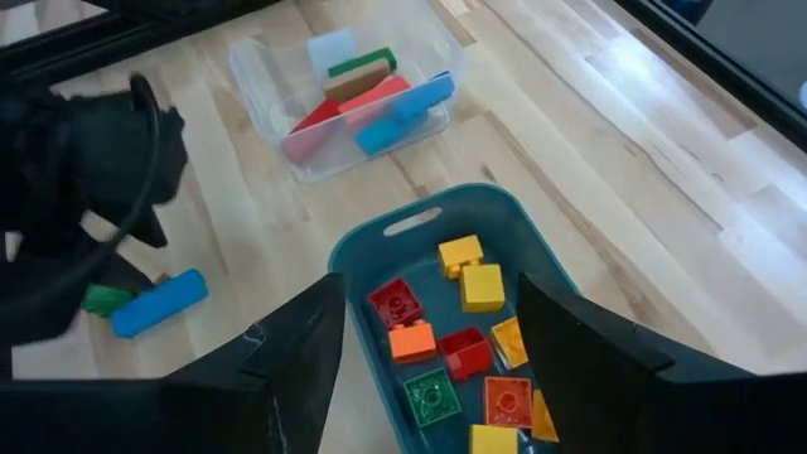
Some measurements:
Prompt: Ignoring left-right and up-down, how far ahead of the fingers along the approach axis is the orange block at 412,346 (meters)?
Response: approx. 0.152 metres

Prompt: Fingertips to the yellow block at 481,278, what's the distance (meters)?
Response: approx. 0.218 metres

Prompt: Vertically, in the tool's frame, how far is it from the tool tip's line to the green block at 430,389 (meters)?
Response: down: 0.160 metres

Prompt: What's the gripper-frame vertical offset between the gripper's line and the orange block at 412,346 (meters)?
Response: down: 0.132 metres

Prompt: How far is the teal rectangular plastic tray at 376,256 beyond where the jaws currently end, along the gripper axis (meters)?
Response: approx. 0.196 metres

Prompt: How much farther forward along the approach axis is the green block at 430,389 than the fingertips (meters)?
Response: approx. 0.140 metres

